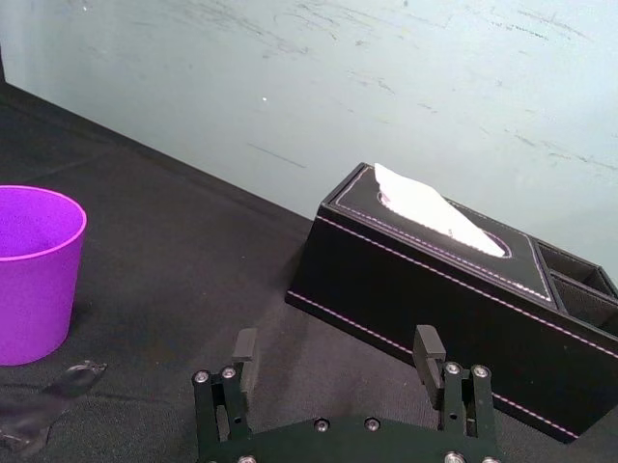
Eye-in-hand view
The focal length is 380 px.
Prompt: Tell me the distance from the viewpoint to the surface at 64,129.
Response: around 17.4 in

Prompt: Tell me the distance from the viewpoint to the surface at 115,58.
Response: around 29.3 in

Prompt: Tell me the distance from the viewpoint to the surface at 448,318.
Response: around 10.5 in

Prompt: Tell me the distance from the viewpoint to the surface at 482,85.
Response: around 21.5 in

Prompt: Tell me the distance from the viewpoint to the surface at 156,134.
Response: around 30.8 in

Prompt: Tell me the distance from the viewpoint to the surface at 577,70.
Response: around 19.8 in

Prompt: Work out how far the surface at 211,263 is from the camera's viewpoint.
Response: around 12.8 in

